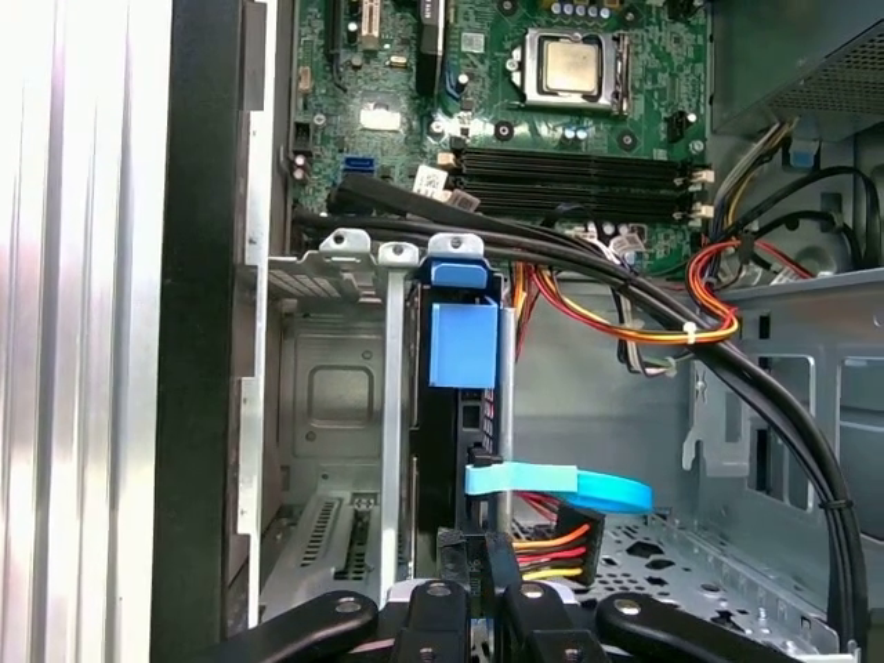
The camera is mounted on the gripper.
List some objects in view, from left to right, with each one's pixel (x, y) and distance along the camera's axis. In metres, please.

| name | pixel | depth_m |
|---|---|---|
| green motherboard | [357, 94] | 0.310 |
| black cable bundle | [504, 241] | 0.248 |
| red and yellow wire | [524, 299] | 0.273 |
| red and yellow wire | [544, 282] | 0.261 |
| red and yellow wire | [562, 555] | 0.181 |
| black power connector | [569, 518] | 0.185 |
| blue pull strap | [579, 488] | 0.167 |
| black cable bundle | [872, 256] | 0.333 |

